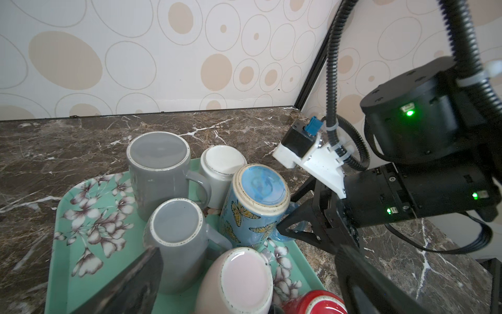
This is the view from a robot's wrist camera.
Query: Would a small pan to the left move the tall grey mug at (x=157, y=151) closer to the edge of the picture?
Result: no
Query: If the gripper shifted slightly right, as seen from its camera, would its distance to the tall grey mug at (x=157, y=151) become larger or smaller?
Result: larger
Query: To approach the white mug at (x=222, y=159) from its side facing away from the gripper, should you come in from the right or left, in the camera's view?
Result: left
